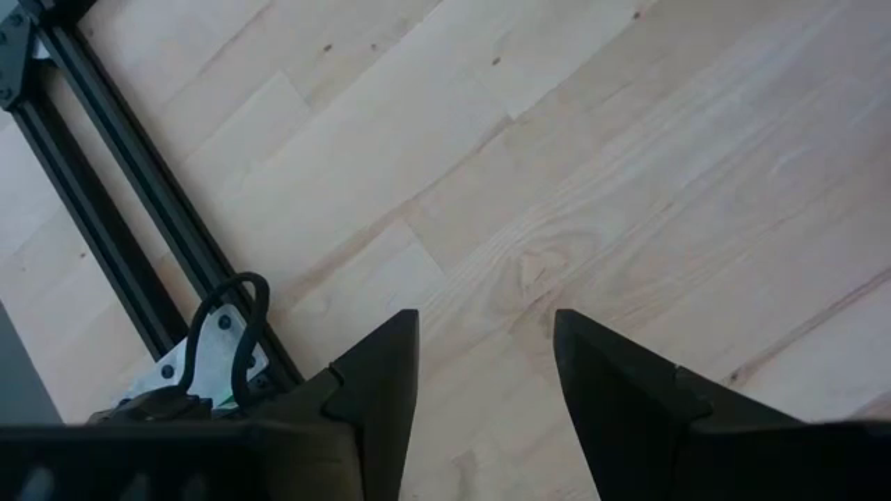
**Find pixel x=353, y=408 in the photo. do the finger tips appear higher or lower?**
higher

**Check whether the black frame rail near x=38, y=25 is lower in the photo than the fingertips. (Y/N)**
N

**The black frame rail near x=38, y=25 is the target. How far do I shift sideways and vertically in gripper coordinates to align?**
left by 32.1cm, then up by 10.3cm

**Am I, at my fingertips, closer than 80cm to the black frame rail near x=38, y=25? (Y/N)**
Y

